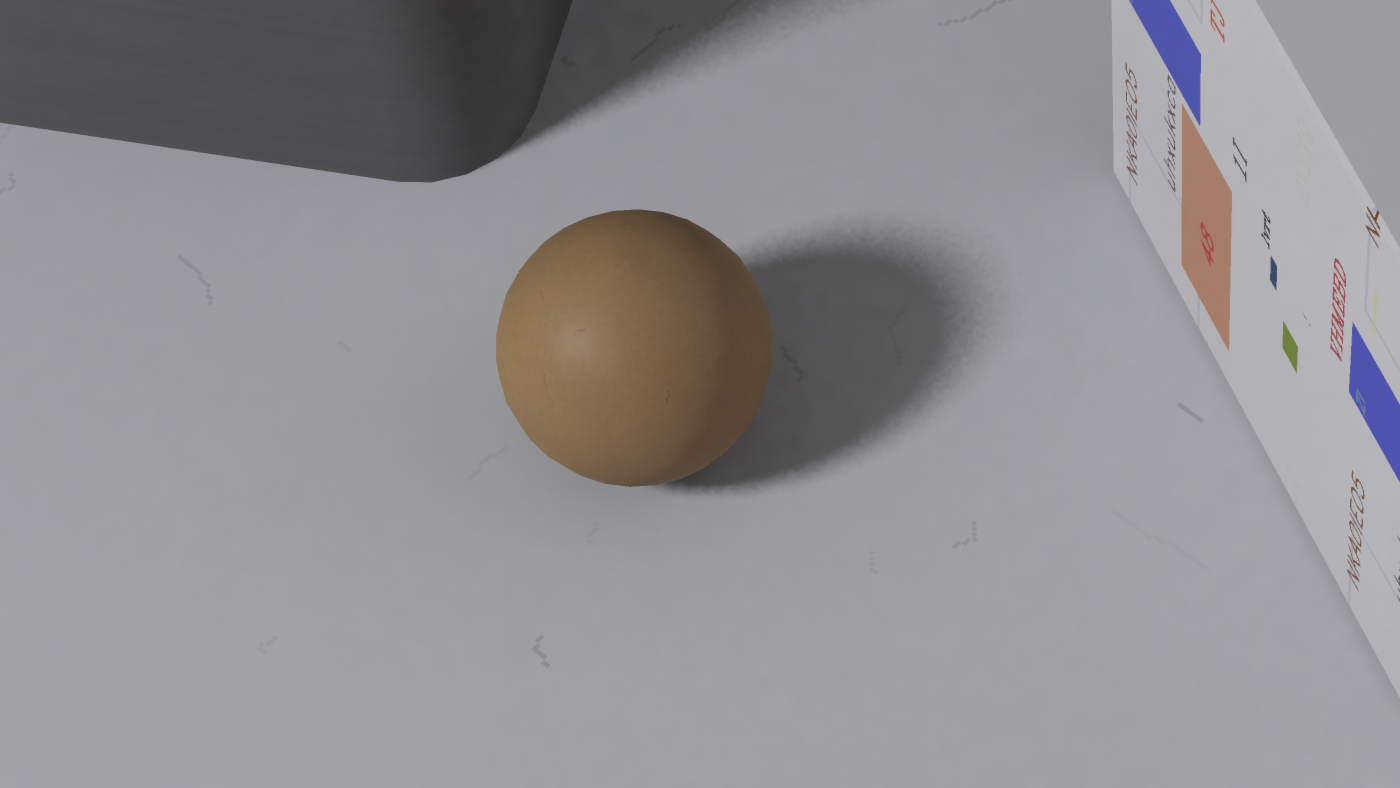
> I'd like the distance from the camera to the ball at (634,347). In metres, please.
0.726 meters.
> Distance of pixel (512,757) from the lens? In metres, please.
0.731 meters.
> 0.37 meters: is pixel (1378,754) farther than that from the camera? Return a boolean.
True
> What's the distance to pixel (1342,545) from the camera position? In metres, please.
0.727 meters.
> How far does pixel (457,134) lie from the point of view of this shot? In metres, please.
0.789 meters.
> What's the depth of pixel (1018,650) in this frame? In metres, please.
0.735 meters.
